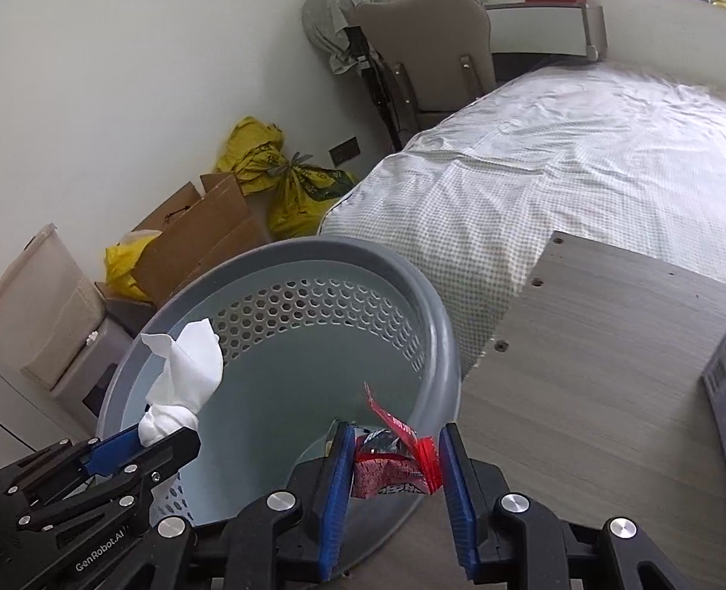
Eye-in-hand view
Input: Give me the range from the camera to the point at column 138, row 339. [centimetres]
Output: around 26.9 centimetres
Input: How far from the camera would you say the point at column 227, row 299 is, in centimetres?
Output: around 32.0 centimetres
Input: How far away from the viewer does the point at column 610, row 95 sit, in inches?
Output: around 28.0 inches
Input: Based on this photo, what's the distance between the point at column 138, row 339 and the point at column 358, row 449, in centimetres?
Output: around 24.9 centimetres
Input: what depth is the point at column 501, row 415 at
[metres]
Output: around 0.165 metres
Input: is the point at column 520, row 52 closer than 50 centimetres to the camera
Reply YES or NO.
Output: NO
